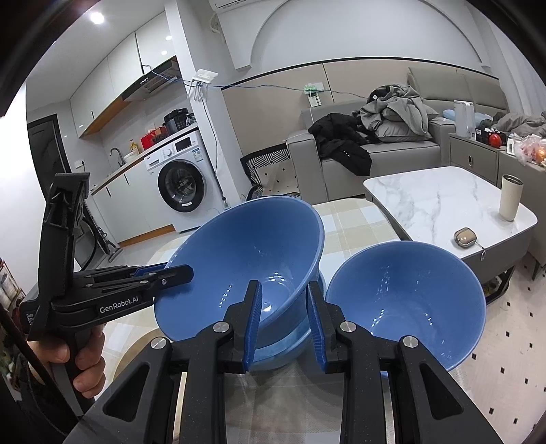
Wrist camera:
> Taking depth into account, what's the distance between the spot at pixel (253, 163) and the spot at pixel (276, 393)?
approximately 2.3 metres
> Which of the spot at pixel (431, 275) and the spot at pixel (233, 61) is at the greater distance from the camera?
the spot at pixel (233, 61)
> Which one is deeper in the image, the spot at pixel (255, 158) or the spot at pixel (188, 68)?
the spot at pixel (255, 158)
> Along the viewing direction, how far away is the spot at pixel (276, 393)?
approximately 0.2 metres
